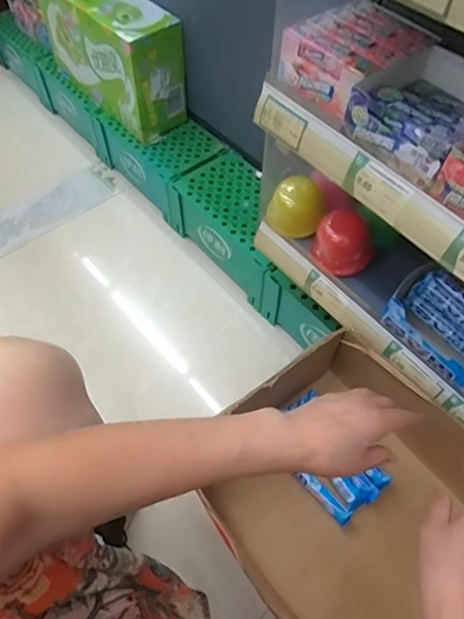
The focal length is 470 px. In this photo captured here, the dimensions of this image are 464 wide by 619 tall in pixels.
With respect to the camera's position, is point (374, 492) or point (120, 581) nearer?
point (120, 581)

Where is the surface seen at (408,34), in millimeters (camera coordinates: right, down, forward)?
(182, -284, 495)

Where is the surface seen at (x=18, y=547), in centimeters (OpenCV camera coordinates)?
(-12.4, 13.9, 26.8)

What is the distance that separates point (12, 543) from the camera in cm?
26.4

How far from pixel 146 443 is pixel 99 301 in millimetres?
656

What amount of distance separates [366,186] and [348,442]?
0.25 metres

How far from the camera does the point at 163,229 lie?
3.269ft

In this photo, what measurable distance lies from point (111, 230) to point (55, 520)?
2.619 ft

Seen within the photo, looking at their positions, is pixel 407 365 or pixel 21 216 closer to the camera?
pixel 407 365

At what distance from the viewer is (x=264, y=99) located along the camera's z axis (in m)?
0.54

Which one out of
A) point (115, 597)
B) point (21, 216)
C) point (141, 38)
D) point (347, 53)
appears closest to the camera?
point (115, 597)

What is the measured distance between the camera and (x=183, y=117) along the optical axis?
0.99 metres

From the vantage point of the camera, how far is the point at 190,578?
0.66 metres

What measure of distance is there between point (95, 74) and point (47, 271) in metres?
0.42

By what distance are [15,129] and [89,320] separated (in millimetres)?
917

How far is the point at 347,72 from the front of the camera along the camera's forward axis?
462 mm

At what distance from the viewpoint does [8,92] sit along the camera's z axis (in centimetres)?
134.0

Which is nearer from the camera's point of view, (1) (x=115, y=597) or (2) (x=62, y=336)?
(1) (x=115, y=597)

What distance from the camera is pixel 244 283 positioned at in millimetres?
870

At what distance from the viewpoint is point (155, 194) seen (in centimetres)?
96.6

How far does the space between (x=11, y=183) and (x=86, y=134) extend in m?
0.69

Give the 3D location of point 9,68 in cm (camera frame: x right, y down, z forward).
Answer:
(-61.0, -65.9, 128.6)

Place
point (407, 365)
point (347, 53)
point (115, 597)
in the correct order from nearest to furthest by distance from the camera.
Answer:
1. point (115, 597)
2. point (347, 53)
3. point (407, 365)
